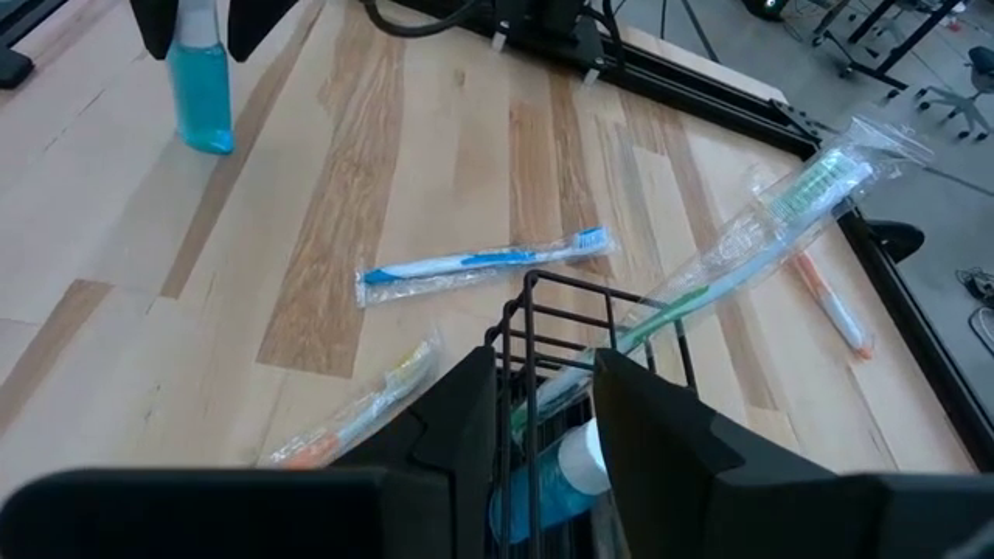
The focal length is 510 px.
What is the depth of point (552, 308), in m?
0.335
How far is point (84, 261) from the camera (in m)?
0.241
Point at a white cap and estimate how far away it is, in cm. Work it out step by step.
Position in the image: (581, 458)
Edge pixels: (574, 430), (589, 495)
Span in pixels = √((589 - 574)² + (495 - 430)²) = 67 px
True span ≈ 2.2 cm
Distance from the camera = focal length · true span / span in pixels = 510 · 2.2 / 67 = 16.7 cm
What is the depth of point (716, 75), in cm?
66.4
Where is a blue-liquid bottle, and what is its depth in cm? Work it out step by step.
Position in the image: (198, 56)
Edge pixels: (171, 79), (227, 74)
Span in pixels = √((227 - 171)² + (79 - 74)²) = 56 px
True span ≈ 3.1 cm
Distance from the camera = focal length · true span / span in pixels = 510 · 3.1 / 56 = 28.2 cm
